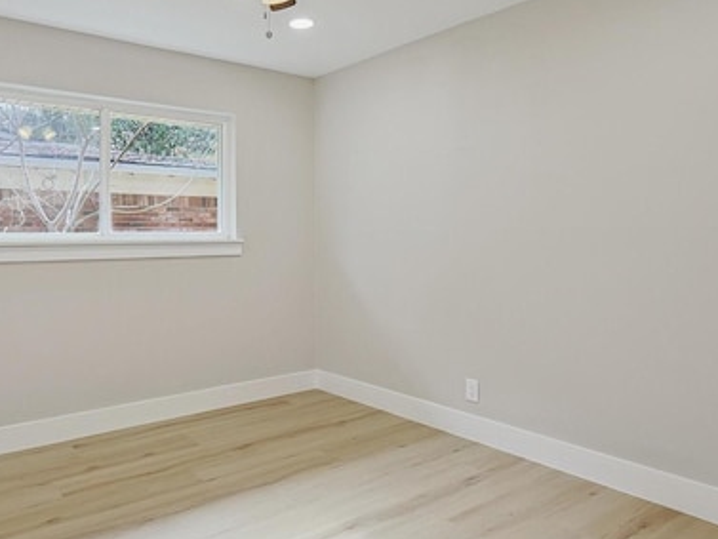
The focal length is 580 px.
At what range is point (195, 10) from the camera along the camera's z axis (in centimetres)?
298

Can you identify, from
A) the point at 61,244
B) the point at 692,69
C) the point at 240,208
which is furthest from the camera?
the point at 240,208

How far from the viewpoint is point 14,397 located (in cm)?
306

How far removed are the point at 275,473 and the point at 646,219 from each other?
215cm

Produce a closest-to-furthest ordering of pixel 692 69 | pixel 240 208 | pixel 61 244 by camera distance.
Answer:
1. pixel 692 69
2. pixel 61 244
3. pixel 240 208

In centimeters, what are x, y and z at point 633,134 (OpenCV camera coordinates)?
(124, -64, 289)

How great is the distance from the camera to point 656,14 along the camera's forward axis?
2778 mm

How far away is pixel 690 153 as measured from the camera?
2736 millimetres

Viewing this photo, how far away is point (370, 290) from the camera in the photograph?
164 inches

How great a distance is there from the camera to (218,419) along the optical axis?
3.77 meters

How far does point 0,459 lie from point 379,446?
211 cm

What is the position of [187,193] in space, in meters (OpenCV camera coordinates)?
(-1.22, -0.54, 3.94)

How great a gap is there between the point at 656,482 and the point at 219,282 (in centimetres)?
268

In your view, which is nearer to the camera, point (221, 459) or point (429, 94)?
point (221, 459)

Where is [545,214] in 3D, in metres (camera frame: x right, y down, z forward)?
(0.96, -0.30, 3.24)

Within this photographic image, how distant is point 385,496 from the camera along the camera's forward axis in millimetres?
2834

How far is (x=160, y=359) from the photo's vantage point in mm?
3688

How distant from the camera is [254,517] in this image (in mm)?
2542

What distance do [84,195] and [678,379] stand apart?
328 centimetres

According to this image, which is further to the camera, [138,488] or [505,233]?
[505,233]

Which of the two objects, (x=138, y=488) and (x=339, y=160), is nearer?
(x=138, y=488)

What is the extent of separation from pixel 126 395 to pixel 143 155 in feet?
5.16

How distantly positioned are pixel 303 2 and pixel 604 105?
1583mm
